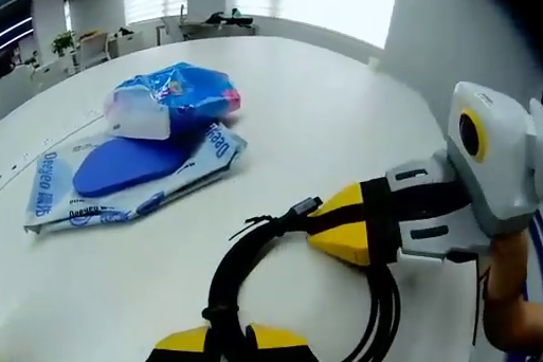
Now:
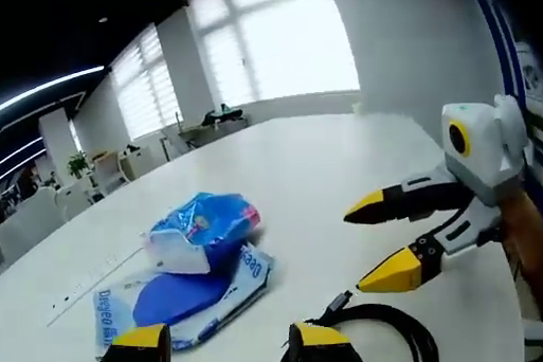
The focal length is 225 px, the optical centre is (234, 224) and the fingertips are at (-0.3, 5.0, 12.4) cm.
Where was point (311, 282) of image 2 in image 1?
[280, 179]
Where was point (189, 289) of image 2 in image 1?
[141, 156]
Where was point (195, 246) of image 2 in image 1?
[161, 105]
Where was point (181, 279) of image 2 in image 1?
[135, 145]
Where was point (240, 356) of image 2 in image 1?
[180, 240]
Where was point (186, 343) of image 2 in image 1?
[122, 215]
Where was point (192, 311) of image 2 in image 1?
[137, 181]
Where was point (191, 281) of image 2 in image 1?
[145, 147]
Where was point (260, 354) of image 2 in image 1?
[203, 242]
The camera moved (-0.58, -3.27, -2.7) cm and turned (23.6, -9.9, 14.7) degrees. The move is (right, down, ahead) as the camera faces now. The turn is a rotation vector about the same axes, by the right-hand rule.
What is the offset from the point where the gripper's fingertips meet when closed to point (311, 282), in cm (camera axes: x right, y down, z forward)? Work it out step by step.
Same point in image 1: (280, 179)
Lens distortion: too large to triangulate
Depth ≈ 22.4 cm
Right of the camera ≈ 8.2 cm
Down from the camera ≈ 6.2 cm
Offset = (right, down, depth) - fingertips = (8.2, 6.2, 22.4) - (-0.3, 5.0, 12.4) = (8.5, 1.2, 10.0) cm
Would the fingertips close on that exact spot? no
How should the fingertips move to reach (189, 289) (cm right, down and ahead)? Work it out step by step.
Same point in image 1: (141, 156)
Lens distortion: too large to triangulate
Depth ≈ 24.2 cm
Right of the camera ≈ -5.1 cm
Down from the camera ≈ 7.3 cm
Offset = (right, down, depth) - fingertips = (-5.1, 7.3, 24.2) - (-0.3, 5.0, 12.4) = (-4.8, 2.3, 11.8) cm
Would the fingertips close on that exact spot? no
